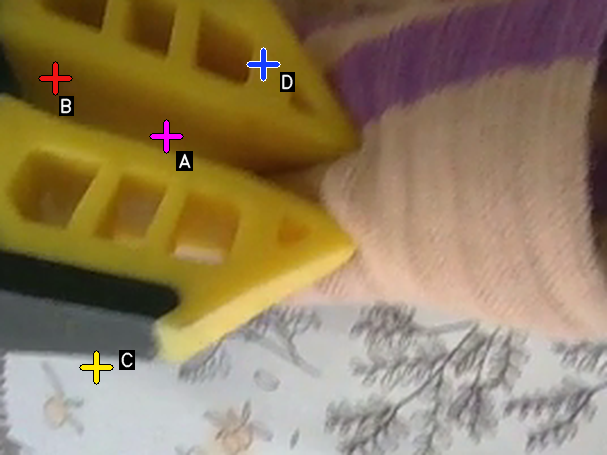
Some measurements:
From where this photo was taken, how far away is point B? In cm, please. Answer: The distance between the lens and point B is 13.5 centimetres.
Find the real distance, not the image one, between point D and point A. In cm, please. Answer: The straight-line distance between point D and point A is 2.1 centimetres.
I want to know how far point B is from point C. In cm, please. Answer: The real-world distance between point B and point C is approximately 11.4 centimetres.
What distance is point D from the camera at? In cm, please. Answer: The distance from the camera to point D is 14.2 centimetres.
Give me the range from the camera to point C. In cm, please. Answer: From the look of it, point C is 23.2 centimetres from the camera.
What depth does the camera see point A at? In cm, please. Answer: The picture puts point A at a depth of 14.8 centimetres.
